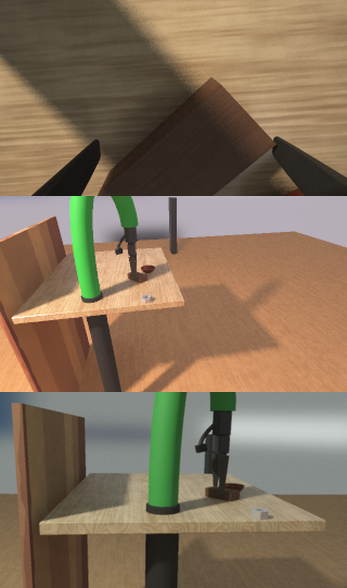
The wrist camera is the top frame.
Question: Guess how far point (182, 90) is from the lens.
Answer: Its depth is about 147 millimetres.

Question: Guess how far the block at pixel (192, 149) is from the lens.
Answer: Its depth is about 124 millimetres.

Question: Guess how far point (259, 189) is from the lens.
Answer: Its depth is about 165 millimetres.

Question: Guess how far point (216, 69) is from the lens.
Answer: Its depth is about 143 millimetres.

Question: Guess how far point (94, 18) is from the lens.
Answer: Its depth is about 136 millimetres.

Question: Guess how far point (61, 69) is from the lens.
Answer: Its depth is about 143 millimetres.

